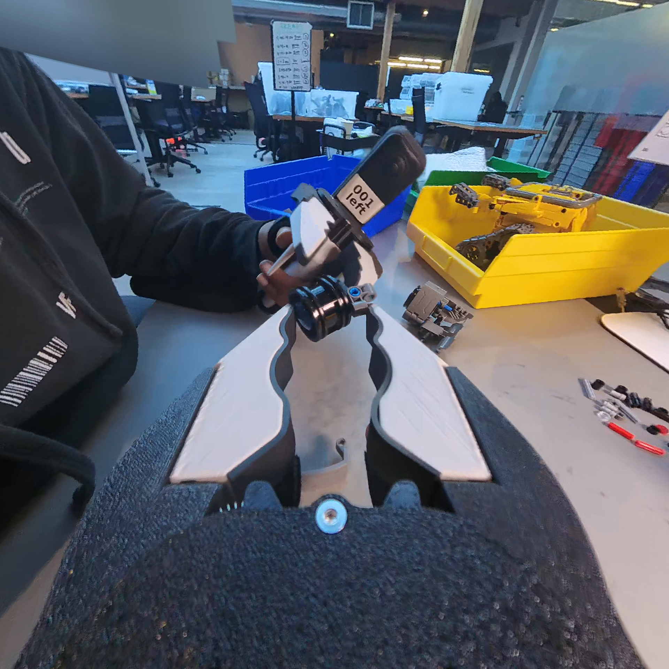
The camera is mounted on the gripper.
the spot at pixel <325, 121> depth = 78in
sensor-to-small dark grey brick assembly at <432, 316> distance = 13in
deeper of the grey tabletop at <507, 369> and the yellow plastic bin at <543, 268> = The yellow plastic bin
camera range to the spot at pixel <457, 104> = 133in
distance the spot at pixel <332, 408> to the spot at pixel <325, 121> = 92in
distance the small dark grey brick assembly at <432, 316> to the grey tabletop at <507, 369> = 4in
the spot at pixel <644, 80> z distance from camera = 128in
distance camera to the spot at pixel <517, 534> = 2in
